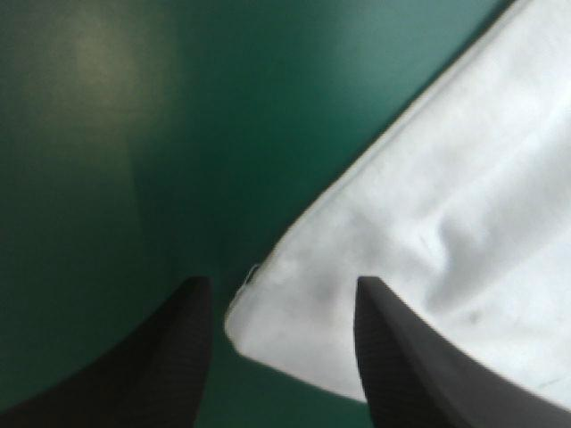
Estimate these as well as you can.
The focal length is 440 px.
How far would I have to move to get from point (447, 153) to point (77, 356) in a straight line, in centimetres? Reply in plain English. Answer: Point (447, 153) and point (77, 356) are 12.9 cm apart.
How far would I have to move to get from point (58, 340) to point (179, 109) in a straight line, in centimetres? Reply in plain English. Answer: Point (58, 340) and point (179, 109) are 8.7 cm apart.
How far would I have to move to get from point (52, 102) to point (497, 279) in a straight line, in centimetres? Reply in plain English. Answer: Point (52, 102) and point (497, 279) are 12.9 cm apart.
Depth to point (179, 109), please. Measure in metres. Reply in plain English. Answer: The range from the camera to point (179, 109) is 0.110 m.
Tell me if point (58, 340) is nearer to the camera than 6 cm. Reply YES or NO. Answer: NO
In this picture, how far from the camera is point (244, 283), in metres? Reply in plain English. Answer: Relative to the camera, point (244, 283) sits at a depth of 0.132 m.
